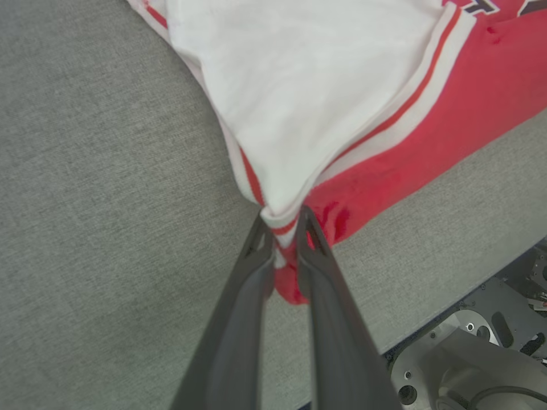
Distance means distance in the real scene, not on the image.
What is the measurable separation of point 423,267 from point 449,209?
0.133 ft

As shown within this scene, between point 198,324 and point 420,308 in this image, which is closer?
point 198,324

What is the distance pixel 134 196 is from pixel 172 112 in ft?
0.15

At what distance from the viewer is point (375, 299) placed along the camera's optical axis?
0.17m

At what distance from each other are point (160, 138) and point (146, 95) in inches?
0.85

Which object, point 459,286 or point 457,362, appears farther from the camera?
point 457,362

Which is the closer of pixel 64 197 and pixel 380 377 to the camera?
pixel 380 377

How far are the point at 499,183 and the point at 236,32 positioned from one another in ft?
0.63

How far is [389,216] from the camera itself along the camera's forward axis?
0.16m

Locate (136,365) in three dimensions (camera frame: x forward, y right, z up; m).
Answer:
(0.139, -0.068, -0.080)

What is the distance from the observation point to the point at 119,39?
13.2 cm

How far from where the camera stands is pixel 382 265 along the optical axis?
0.17 m

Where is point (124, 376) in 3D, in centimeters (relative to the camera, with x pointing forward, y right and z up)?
(13.8, -7.4, -8.5)

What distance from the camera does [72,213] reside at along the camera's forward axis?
5.10 inches

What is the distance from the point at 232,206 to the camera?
0.14m

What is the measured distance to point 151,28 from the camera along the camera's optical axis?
0.13 meters

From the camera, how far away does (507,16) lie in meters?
0.17

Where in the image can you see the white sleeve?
[310,85]
